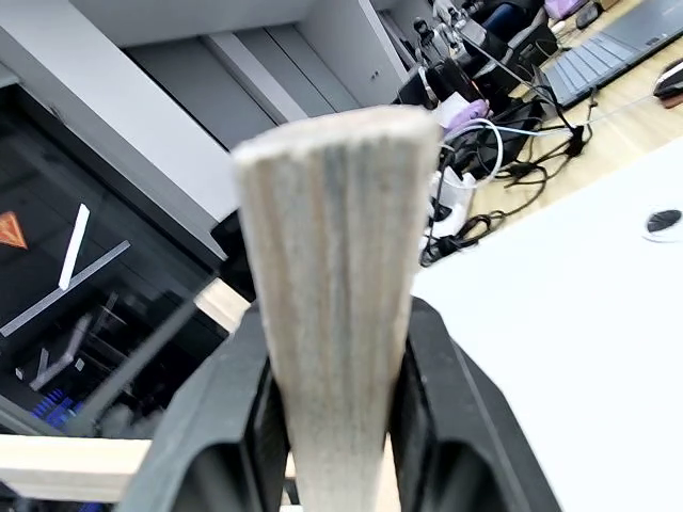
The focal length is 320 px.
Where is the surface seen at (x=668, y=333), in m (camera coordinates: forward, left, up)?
(0.218, -0.223, -0.039)

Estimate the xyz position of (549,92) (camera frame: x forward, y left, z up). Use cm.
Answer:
(62.7, -40.2, 35.5)

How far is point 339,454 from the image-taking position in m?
0.074

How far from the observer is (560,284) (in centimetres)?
31.4

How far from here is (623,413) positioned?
206 millimetres

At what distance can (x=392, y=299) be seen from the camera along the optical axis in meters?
0.057

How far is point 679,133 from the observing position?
0.348m

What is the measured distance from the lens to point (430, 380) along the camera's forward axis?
59 mm

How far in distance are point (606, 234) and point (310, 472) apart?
0.370 m

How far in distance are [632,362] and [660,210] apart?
0.163m

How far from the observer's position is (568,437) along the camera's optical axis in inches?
8.57

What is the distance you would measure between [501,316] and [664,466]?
0.588ft

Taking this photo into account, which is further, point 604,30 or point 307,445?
point 604,30

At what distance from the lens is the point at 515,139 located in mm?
623

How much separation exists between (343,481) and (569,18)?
150.9 centimetres

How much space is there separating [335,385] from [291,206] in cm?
3.6

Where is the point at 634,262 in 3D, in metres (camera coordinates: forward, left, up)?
(0.275, -0.250, 0.011)

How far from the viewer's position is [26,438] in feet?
0.422

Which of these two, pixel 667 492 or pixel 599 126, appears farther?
pixel 599 126

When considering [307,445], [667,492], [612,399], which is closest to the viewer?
[307,445]

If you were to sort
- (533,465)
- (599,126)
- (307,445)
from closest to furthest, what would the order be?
(533,465)
(307,445)
(599,126)

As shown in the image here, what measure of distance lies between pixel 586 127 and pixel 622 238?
0.294 metres

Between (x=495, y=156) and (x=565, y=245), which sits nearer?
(x=565, y=245)
